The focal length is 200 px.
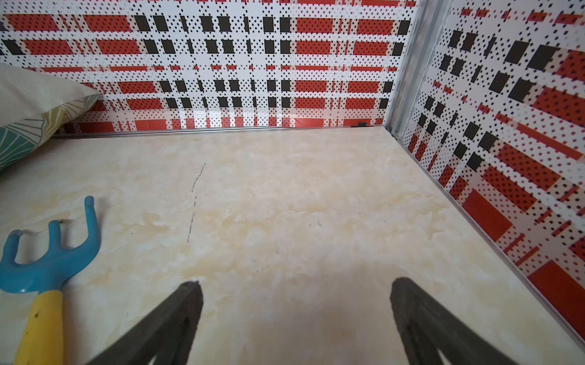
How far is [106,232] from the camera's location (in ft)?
0.811

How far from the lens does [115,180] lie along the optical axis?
31.8cm

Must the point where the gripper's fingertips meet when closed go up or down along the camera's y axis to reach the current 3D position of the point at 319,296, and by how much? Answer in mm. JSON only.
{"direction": "down", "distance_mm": 56}

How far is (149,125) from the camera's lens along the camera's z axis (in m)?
0.468

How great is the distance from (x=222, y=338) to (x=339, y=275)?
0.397ft

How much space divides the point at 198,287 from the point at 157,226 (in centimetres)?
20.2

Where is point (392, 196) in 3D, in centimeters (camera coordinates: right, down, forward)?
(14.8, 2.3, 30.9)

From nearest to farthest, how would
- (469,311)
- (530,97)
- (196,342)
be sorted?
(196,342)
(469,311)
(530,97)

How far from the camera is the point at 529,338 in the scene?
0.585 ft

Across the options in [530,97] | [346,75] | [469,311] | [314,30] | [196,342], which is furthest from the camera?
[346,75]

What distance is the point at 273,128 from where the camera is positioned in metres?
0.495

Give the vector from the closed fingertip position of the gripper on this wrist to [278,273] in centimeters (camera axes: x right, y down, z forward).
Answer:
(-1.6, 4.1, 12.0)

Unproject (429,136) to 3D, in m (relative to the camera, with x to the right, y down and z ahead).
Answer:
(0.268, -0.081, 0.405)

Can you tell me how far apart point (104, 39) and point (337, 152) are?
0.470 meters

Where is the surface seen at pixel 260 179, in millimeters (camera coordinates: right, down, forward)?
(-53, 0, 330)

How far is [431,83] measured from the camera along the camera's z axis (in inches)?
15.75

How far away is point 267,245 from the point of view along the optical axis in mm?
241

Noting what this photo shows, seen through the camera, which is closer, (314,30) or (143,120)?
(314,30)

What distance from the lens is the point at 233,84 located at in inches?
17.40

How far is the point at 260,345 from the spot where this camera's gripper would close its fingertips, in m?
0.111

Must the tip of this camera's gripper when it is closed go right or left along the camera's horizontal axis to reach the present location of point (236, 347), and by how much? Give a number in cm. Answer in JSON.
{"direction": "left", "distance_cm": 4.8}

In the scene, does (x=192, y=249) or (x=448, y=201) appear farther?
(x=448, y=201)

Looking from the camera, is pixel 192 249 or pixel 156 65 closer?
pixel 192 249

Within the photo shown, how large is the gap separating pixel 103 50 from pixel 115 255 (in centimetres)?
37.4

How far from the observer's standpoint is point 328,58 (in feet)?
1.389

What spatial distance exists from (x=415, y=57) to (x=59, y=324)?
0.594 metres

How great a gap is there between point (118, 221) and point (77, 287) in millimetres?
79
